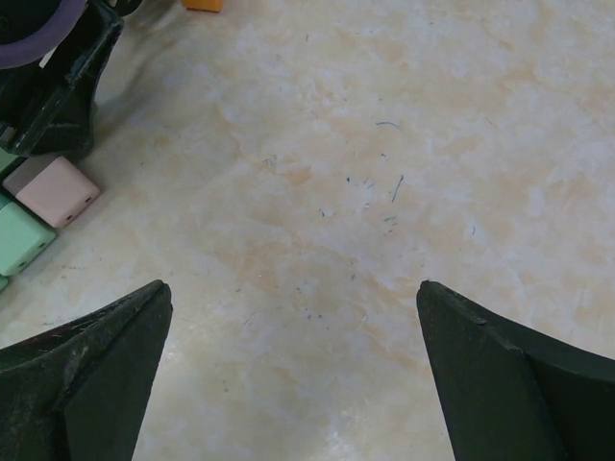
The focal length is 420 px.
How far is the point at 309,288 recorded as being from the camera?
30.3 cm

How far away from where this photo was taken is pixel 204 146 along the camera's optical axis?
32.8cm

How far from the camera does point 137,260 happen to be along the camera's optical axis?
30.4 centimetres

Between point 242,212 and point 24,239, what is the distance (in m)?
0.149

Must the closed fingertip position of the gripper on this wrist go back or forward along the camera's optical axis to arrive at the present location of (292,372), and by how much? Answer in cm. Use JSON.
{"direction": "forward", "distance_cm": 14.0}

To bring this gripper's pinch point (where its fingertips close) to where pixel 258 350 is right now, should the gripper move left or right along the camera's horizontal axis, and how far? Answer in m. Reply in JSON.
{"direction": "left", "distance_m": 0.030}

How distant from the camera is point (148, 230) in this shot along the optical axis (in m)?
0.310

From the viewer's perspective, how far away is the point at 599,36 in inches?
14.44

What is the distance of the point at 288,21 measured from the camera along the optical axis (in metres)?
0.359

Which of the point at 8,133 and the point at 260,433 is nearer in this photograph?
the point at 8,133

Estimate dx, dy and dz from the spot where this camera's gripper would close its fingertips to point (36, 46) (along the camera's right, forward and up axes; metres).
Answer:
(-0.105, 0.016, 0.095)

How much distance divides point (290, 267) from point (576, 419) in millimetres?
247

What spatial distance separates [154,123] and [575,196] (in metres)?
0.340

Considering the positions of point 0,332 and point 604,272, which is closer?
point 0,332

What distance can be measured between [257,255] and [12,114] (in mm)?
170

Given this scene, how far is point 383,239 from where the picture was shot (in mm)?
314

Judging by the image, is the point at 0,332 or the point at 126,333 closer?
the point at 126,333

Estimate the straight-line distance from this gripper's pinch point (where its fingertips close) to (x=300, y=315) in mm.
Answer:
155

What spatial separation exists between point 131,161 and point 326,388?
224 mm

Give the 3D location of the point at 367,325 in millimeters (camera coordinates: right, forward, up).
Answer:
(43, 298, -68)

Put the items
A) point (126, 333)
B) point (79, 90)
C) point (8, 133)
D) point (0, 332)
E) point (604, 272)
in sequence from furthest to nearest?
1. point (604, 272)
2. point (0, 332)
3. point (79, 90)
4. point (8, 133)
5. point (126, 333)

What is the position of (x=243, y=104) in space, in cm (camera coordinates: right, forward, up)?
(-5.2, 33.8, 10.2)

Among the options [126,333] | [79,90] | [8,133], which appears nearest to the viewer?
[126,333]

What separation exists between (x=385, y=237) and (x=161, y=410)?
0.200 meters

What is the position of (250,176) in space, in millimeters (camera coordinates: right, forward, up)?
(-44, 323, 42)

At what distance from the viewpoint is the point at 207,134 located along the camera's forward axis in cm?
33.0

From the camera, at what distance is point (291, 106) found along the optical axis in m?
0.339
